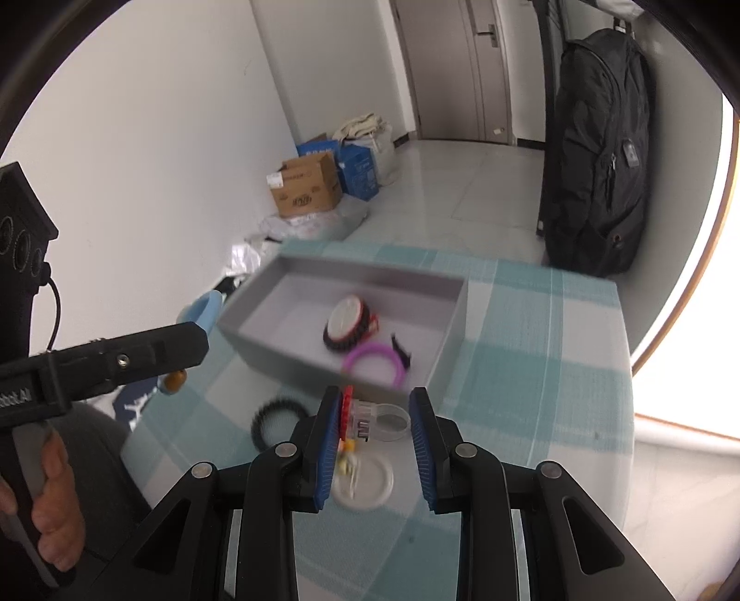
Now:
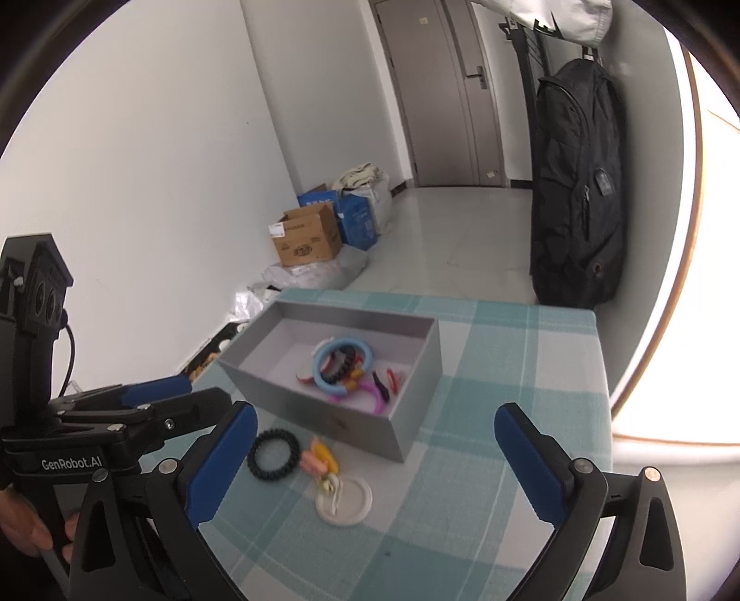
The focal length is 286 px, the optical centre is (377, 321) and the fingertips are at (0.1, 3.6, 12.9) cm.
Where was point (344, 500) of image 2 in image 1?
[363, 482]
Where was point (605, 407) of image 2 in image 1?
[628, 385]
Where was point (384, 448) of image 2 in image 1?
[404, 422]
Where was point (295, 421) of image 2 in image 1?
[302, 389]
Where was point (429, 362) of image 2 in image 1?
[457, 326]
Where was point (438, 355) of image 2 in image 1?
[463, 318]
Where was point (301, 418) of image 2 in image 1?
[309, 385]
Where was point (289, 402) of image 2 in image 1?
[295, 368]
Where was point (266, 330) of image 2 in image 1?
[268, 287]
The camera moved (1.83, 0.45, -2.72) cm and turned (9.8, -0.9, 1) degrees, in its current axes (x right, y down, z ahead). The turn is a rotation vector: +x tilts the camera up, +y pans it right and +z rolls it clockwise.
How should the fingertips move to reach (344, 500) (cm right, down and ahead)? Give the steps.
Match in image 1: (363, 482)
Lens distortion: too large to triangulate
Estimated depth: about 17.2 cm
Right of the camera: about -2.3 cm
Down from the camera: about 12.7 cm
From the fingertips = (right, down, depth) - fingertips = (-2.3, 12.7, 17.2) - (0.1, 3.6, 12.9) = (-2.4, 9.1, 4.3) cm
Between the fingers? no
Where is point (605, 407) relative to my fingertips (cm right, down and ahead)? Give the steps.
Match in image 1: (628, 385)
Lens distortion: too large to triangulate
Estimated depth: about 17.0 cm
Right of the camera: about 18.6 cm
Down from the camera: about 7.1 cm
From the fingertips = (right, down, depth) - fingertips = (18.6, 7.1, 17.0) - (0.1, 3.6, 12.9) = (18.5, 3.5, 4.1) cm
Between the fingers? no
